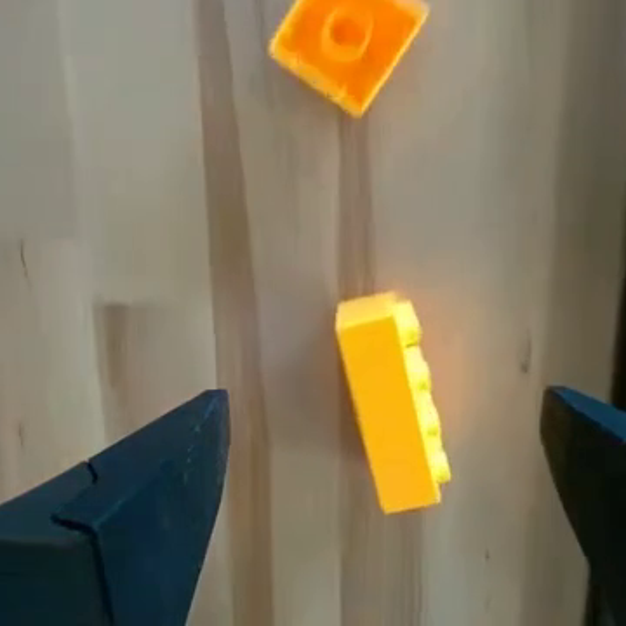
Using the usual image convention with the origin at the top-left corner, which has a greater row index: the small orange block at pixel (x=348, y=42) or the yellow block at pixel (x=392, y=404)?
The yellow block.
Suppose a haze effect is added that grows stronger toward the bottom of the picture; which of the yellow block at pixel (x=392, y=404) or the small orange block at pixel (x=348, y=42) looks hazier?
The yellow block.
